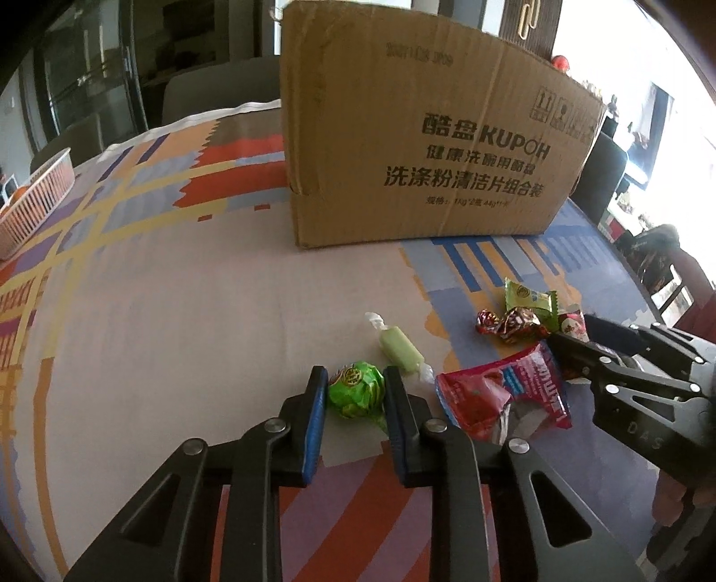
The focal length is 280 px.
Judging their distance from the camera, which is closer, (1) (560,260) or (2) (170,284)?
(2) (170,284)

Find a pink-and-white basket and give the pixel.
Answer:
(36,196)

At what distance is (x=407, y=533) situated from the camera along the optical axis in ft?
0.291

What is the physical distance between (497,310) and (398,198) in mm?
96

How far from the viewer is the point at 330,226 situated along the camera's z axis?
16.3 centimetres

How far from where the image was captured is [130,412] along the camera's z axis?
4.14 inches

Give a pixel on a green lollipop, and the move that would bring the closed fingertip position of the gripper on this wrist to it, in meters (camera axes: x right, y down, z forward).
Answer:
(357, 389), offset (0.001, 0.000, -0.022)

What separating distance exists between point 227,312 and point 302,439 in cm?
10.3

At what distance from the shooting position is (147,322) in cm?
13.8

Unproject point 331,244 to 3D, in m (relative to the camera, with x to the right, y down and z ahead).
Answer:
(-0.015, -0.039, 0.177)

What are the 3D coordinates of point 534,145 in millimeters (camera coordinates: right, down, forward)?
(119, -104, 130)

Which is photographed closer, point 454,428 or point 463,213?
point 454,428

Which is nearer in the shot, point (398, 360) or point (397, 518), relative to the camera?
point (397, 518)

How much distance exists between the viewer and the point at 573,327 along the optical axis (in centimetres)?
13.7

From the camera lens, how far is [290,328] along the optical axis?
146 millimetres

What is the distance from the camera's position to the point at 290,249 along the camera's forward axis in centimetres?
18.0

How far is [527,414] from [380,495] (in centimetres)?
8.0

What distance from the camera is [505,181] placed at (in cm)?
15.5

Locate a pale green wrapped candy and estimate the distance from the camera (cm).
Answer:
(401, 354), 12.8 cm

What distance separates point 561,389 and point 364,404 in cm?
11.3
